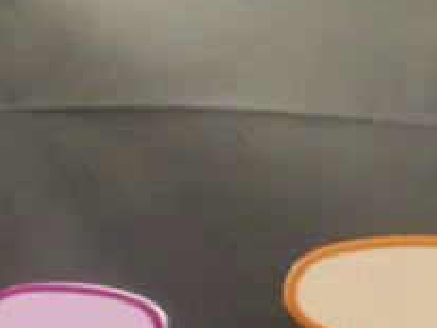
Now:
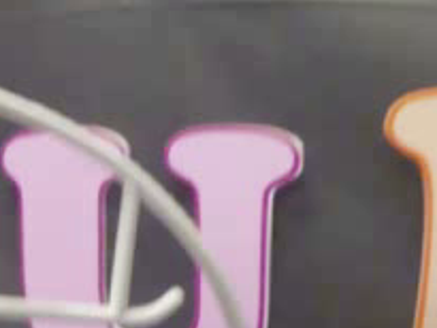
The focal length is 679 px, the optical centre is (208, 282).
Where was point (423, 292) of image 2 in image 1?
out of view
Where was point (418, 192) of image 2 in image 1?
out of view
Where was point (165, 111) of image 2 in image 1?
out of view
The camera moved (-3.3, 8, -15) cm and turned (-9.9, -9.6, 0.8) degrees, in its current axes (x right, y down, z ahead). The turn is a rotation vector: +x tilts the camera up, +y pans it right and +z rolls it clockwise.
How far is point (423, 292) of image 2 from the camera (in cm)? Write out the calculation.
In image 1: out of view, so can't triangulate
Depth ≈ 53.0 cm
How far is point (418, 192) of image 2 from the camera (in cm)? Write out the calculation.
In image 1: out of view, so can't triangulate
Depth ≈ 53.3 cm
